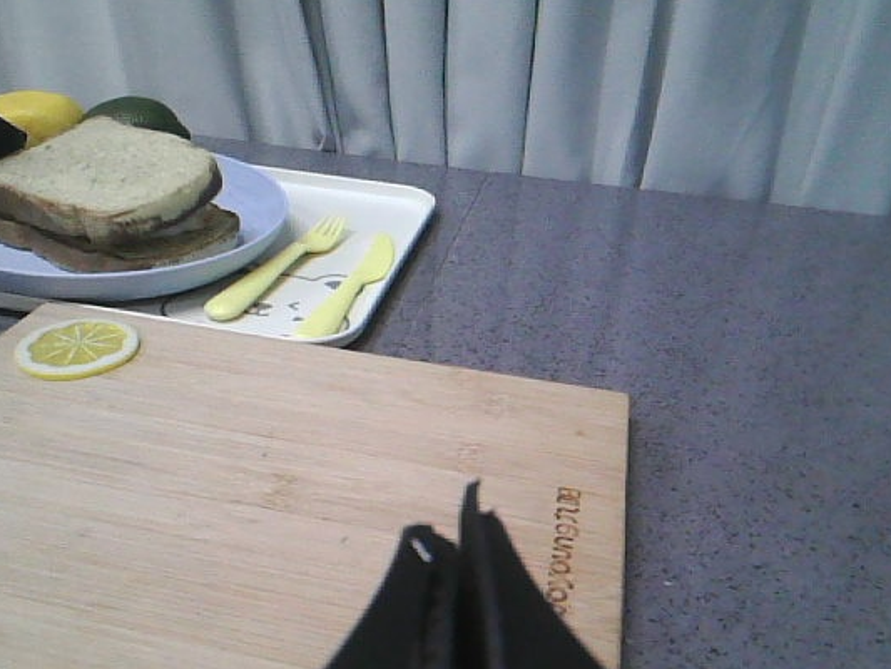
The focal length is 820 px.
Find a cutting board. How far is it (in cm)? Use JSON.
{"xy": [152, 541], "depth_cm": 31.7}
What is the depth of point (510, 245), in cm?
62.6
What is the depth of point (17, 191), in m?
0.507
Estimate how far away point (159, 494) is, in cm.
34.0
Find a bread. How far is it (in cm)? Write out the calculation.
Pixel: (107, 181)
Opposite edges: (16, 221), (192, 144)
Span in pixels = √((192 - 16)² + (221 - 144)²) = 192 px
Physical span ≈ 12.0 cm
Distance = focal length · physical span / span in pixels = 820 · 12.0 / 192 = 51.2 cm
